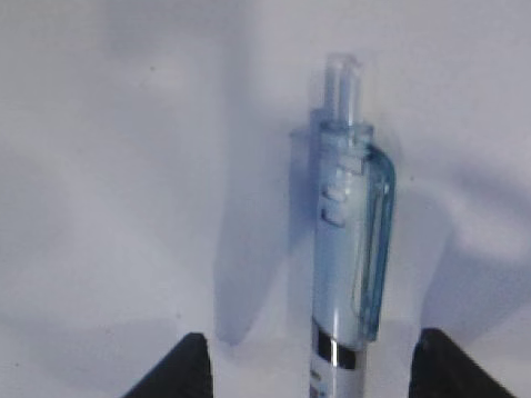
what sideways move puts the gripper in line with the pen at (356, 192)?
1.0cm right
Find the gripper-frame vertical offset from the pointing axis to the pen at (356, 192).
3.5cm up
